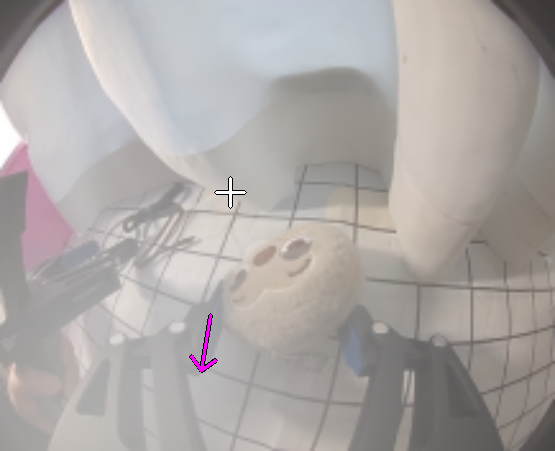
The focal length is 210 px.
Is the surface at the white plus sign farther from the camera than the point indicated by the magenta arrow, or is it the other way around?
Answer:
The surface at the white plus sign
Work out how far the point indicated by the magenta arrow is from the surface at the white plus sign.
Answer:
11.9 centimetres
